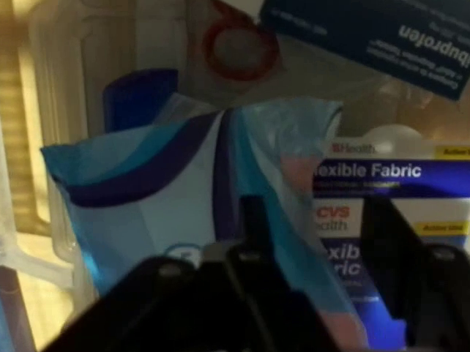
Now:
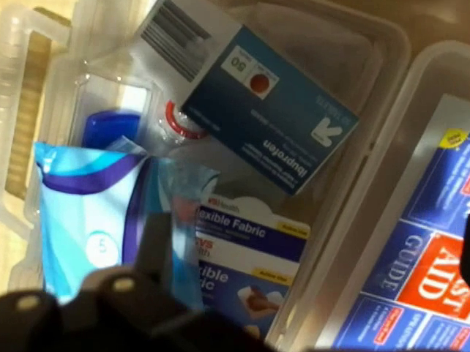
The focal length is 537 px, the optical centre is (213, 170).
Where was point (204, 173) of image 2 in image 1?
[323, 109]
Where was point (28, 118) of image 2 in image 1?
[14, 126]
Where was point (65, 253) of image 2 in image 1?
hidden
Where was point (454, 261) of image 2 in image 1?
out of view
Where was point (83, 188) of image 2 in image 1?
[136, 189]
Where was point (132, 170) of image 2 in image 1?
[206, 140]
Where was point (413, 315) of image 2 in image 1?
out of view
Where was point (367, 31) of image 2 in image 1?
out of view
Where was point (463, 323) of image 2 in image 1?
out of view
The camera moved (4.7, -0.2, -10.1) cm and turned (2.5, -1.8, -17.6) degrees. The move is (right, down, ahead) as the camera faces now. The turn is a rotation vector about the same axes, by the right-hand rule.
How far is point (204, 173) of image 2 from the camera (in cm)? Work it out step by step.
In image 1: (323, 109)
Lens distortion: small
Corrected for the turn = (323, 109) rotated by (-2.5, 1.8, 17.6) degrees = (350, 171)
Shift in x = 350 - 204 = 146 px
Pixels from centre = 350 - 213 = 137 px
Depth = (focal length · move right - pixels from centre · move ahead) / shift = (537 · 4.7 - 137 · (-10.1)) / 146 = (2523.9 - (-1383.7)) / 146 = 3907.6 / 146 = 26.8 cm
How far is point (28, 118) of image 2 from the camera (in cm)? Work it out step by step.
In image 1: (14, 126)
Lens distortion: small
Corrected for the turn = (14, 126) rotated by (-2.5, 1.8, 17.6) degrees = (52, 95)
Shift in x = 52 - 28 = 24 px
Pixels from centre = 52 - 213 = -161 px
Depth = (focal length · move right - pixels from centre · move ahead) / shift = (537 · 4.7 - (-161) · (-10.1)) / 24 = (2523.9 - 1626.1) / 24 = 897.8 / 24 = 37.4 cm
